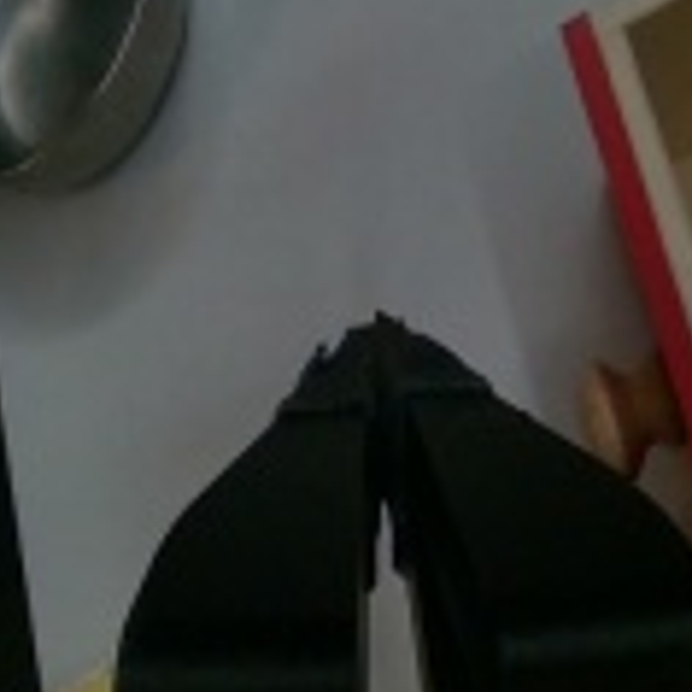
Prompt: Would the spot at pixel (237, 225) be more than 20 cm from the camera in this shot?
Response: Yes

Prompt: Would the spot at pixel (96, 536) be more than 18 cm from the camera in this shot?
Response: Yes

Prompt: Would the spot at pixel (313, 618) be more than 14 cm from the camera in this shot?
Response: No

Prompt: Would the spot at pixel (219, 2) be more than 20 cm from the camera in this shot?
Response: Yes

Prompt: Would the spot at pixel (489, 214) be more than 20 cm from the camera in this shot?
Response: Yes

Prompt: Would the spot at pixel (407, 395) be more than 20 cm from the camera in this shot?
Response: No

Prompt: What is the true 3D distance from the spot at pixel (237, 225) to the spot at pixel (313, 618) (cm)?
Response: Close to 25.2 cm.

